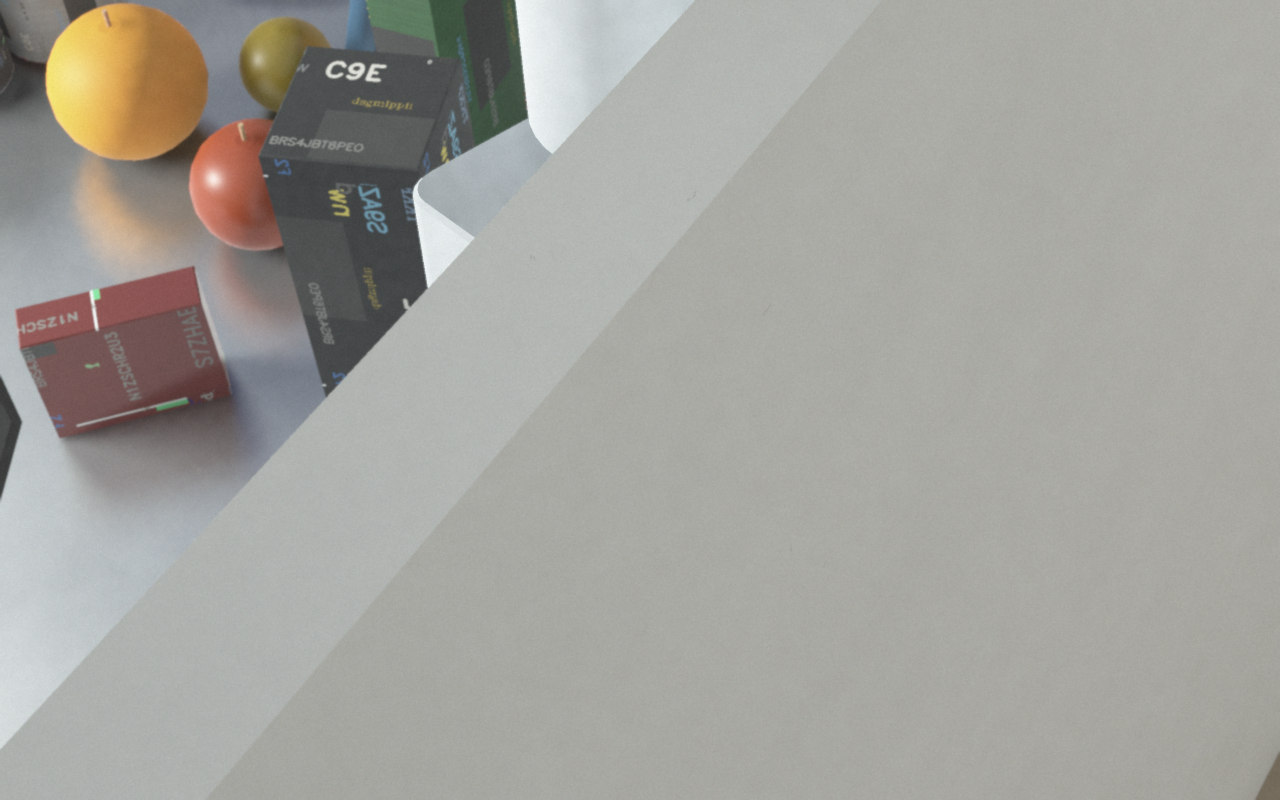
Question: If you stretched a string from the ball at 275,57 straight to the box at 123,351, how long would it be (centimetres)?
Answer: 21.2 cm

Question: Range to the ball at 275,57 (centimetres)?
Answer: It's roughly 109.1 cm from the lens.

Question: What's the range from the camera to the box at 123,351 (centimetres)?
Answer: Somewhere near 95.9 cm.

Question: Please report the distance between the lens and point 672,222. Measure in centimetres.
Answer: Roughly 22.8 cm from the viewpoint.

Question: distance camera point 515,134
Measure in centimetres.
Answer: I'd estimate 33.1 cm.

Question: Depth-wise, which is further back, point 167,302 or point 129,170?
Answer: It would be point 129,170.

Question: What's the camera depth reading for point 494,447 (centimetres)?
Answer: About 20.9 cm from the camera.

